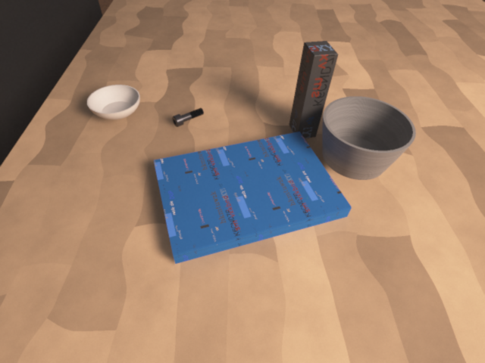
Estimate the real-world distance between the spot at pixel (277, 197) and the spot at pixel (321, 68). ~17.8cm
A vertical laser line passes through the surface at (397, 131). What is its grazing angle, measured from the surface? ~11 degrees
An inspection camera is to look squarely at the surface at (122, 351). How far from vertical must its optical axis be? ~0 degrees
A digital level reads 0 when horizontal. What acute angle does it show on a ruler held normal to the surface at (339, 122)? ~13 degrees
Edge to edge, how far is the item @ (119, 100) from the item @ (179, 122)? ~5.8cm
